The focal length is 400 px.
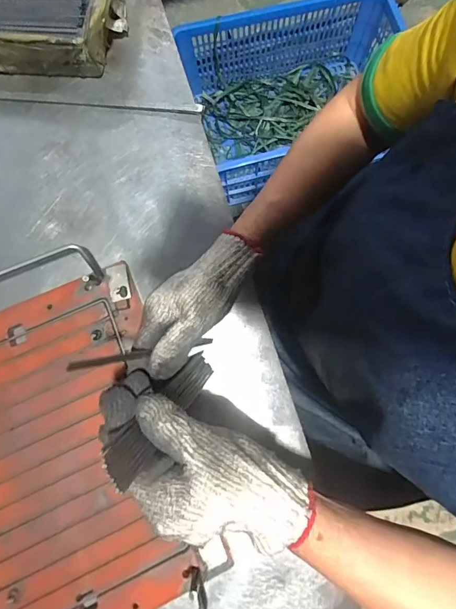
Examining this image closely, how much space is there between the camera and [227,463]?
304 millimetres

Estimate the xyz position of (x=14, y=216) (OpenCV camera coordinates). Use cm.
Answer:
(-24.5, -10.8, 46.9)

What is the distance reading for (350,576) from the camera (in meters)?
0.313

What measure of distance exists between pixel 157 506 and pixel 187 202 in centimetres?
29.5

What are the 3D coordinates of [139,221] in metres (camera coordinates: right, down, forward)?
(-0.102, -0.101, 0.462)

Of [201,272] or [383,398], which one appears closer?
[383,398]

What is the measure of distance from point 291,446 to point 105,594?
8.09 inches

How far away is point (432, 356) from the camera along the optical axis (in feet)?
0.854

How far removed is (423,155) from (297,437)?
1.021 feet

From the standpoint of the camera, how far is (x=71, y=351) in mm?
444

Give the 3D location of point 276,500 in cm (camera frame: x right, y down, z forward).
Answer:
(3.4, 12.4, 30.9)

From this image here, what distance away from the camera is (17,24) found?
0.441 m

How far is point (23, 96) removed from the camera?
0.468 metres

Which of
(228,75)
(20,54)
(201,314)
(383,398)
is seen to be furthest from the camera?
(228,75)

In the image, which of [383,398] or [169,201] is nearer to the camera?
[383,398]

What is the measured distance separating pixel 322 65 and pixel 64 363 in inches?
45.57

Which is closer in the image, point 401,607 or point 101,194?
point 401,607

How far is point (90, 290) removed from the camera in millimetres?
448

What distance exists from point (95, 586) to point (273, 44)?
1182mm

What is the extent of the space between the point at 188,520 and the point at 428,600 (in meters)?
0.169

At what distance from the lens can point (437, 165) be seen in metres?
0.235

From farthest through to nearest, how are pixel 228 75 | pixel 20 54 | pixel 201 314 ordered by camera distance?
1. pixel 228 75
2. pixel 20 54
3. pixel 201 314

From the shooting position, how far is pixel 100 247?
1.514 ft
